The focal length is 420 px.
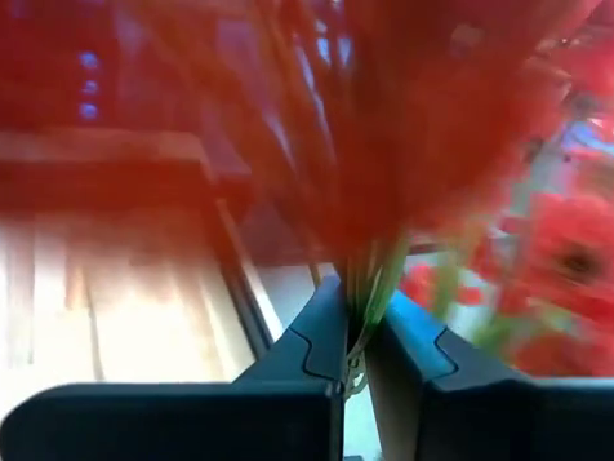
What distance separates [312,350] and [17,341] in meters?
0.401

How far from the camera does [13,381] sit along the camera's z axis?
0.345 meters

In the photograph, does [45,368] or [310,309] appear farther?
[45,368]

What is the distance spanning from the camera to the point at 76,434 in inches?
1.34

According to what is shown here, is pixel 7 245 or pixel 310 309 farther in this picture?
pixel 7 245

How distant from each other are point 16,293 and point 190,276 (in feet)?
0.531

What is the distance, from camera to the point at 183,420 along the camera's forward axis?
34mm

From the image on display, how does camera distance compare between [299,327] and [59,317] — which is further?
[59,317]

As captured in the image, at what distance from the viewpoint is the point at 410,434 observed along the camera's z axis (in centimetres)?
6.7

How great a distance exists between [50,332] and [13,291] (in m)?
0.062

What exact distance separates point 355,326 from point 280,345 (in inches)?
1.16

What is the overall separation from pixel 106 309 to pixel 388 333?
0.405 metres

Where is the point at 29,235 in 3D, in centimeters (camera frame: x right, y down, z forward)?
(-29.9, 0.6, 45.9)

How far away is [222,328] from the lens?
436 mm

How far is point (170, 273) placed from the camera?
47.4cm

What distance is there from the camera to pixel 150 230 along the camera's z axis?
1.685ft

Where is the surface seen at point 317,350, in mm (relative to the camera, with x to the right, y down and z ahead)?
(2, 19, 67)

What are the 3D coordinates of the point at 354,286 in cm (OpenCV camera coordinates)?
(1.1, 1.3, 9.5)

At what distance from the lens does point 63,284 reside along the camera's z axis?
0.425 m

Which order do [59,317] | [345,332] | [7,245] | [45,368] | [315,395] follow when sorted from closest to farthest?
[315,395], [345,332], [45,368], [59,317], [7,245]

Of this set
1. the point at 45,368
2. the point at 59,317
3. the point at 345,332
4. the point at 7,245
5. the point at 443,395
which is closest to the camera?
the point at 443,395

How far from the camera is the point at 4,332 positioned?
37.2 cm

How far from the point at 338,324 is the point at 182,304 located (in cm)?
39.9
